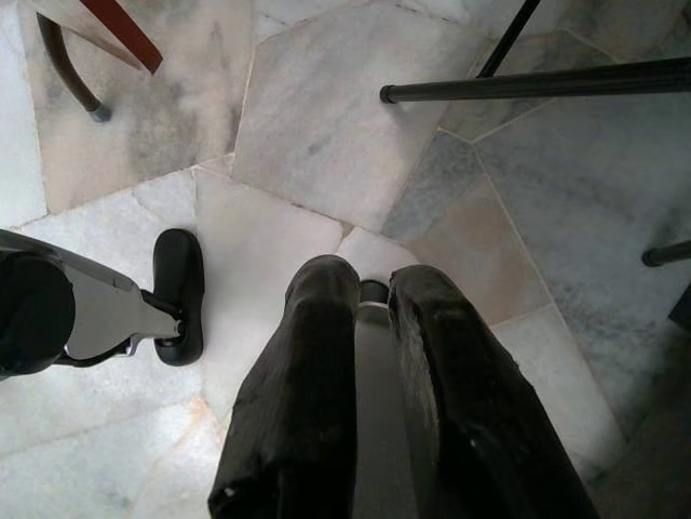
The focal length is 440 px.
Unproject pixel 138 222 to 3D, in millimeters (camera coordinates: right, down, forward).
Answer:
(-312, -49, 659)

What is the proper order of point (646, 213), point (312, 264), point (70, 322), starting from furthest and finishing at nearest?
point (646, 213) → point (70, 322) → point (312, 264)

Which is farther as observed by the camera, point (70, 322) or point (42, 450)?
point (42, 450)

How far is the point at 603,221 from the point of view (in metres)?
0.621

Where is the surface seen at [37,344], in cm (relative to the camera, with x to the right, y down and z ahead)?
(-20.8, 6.1, 29.4)

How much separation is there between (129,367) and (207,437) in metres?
0.161

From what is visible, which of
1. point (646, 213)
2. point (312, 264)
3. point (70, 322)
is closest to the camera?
point (312, 264)

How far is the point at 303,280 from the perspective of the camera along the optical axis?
87mm

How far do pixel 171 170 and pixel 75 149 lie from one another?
0.482ft

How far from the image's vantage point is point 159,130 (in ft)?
2.086

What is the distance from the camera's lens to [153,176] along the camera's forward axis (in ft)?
2.097

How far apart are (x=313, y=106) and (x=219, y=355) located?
39.6 cm

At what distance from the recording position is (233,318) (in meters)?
0.657

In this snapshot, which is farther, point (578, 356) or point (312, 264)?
point (578, 356)

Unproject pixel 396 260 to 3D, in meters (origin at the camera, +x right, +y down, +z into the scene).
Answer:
(0.080, 0.009, 0.654)

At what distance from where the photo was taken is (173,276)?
62.2 cm

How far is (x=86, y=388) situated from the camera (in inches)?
26.06

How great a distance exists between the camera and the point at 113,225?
0.660m

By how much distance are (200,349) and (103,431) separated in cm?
20.8

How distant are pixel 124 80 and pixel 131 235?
0.746 ft

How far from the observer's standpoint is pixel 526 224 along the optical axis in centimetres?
62.7

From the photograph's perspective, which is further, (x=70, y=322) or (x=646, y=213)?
(x=646, y=213)

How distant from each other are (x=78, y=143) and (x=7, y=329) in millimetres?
460
